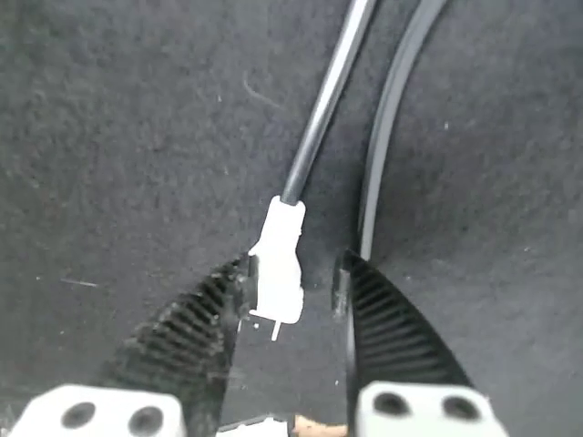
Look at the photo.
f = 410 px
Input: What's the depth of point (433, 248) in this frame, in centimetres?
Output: 12 centimetres.
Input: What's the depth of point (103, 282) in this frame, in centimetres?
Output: 14 centimetres.
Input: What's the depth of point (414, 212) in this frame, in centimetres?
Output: 12 centimetres.
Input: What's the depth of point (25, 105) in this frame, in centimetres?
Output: 10 centimetres.
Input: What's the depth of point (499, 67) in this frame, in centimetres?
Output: 9 centimetres.
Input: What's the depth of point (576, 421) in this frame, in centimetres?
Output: 19 centimetres.
